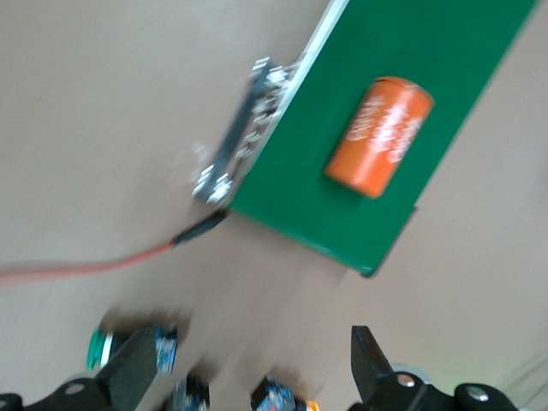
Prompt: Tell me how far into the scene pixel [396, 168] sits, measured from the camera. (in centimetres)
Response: Around 28 centimetres.

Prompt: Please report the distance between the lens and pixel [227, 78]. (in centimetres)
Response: That's 30 centimetres.

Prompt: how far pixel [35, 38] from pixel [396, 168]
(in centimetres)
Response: I get 31 centimetres.

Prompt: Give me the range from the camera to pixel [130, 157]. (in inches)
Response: It's roughly 12 inches from the lens.

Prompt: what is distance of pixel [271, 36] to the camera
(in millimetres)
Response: Pixel [271, 36] sits about 300 millimetres away.

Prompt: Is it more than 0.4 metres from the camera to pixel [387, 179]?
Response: No.

